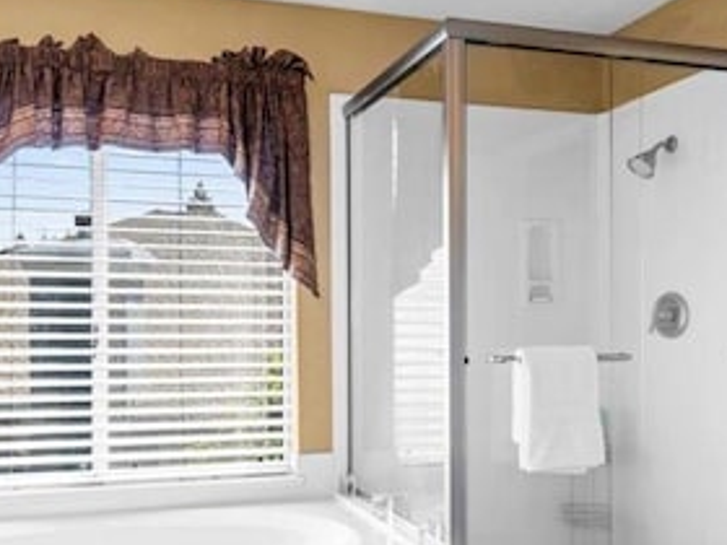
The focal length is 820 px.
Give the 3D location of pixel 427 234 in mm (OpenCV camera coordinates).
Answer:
(190, -112, 2574)

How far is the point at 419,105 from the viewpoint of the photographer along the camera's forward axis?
8.70ft

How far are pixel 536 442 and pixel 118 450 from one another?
4.81 feet

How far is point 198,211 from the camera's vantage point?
9.96 feet

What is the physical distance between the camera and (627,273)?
270 cm

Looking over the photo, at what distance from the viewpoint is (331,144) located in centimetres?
319

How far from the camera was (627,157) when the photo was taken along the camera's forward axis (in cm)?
274

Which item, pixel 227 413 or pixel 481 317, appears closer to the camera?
pixel 481 317

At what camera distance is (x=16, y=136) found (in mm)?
2745

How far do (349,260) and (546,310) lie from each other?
882 millimetres

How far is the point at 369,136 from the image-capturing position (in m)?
3.02

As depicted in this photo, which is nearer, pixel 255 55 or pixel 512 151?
pixel 512 151

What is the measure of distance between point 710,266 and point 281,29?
1744 millimetres

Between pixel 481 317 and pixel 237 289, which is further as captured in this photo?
pixel 237 289

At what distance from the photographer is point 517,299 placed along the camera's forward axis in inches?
99.8

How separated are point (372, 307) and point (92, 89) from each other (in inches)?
49.1

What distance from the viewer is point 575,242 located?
103 inches

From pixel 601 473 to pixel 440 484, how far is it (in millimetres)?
588

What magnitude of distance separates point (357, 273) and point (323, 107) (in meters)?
0.66

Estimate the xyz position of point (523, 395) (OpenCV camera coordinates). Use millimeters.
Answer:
(477, 377, 2522)

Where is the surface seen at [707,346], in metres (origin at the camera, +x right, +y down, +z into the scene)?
(1.14, 0.25, 2.83)
